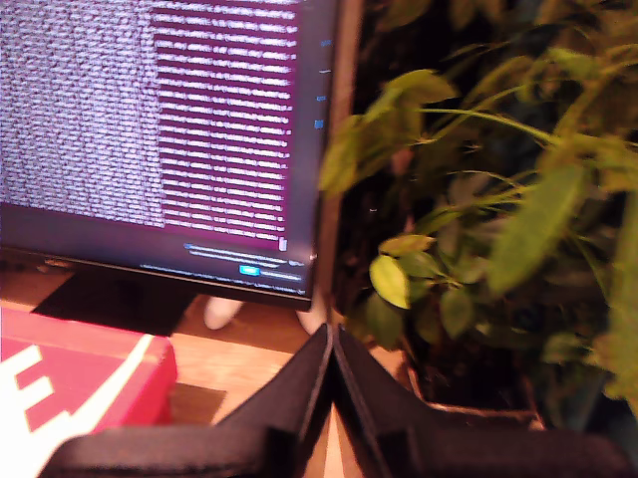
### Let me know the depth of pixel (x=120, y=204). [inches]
18.0 in

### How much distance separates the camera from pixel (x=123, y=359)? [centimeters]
39.2 cm

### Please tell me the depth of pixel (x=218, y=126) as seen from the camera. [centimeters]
40.3 cm

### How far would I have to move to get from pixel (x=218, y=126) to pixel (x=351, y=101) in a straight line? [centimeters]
11.9 cm

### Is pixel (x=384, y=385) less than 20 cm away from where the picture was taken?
yes

